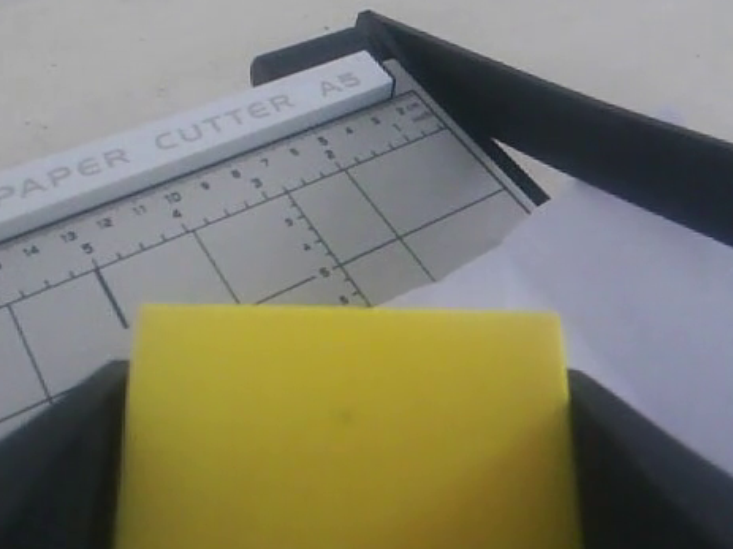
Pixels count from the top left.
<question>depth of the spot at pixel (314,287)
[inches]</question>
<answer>8.1</answer>
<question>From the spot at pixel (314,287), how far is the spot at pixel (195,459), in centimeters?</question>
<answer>11.1</answer>
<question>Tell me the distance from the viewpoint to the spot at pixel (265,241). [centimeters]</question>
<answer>21.3</answer>
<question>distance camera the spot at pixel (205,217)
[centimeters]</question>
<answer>21.6</answer>
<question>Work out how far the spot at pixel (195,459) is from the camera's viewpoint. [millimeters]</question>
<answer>97</answer>
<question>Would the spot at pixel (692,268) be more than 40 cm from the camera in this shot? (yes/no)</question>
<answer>no</answer>
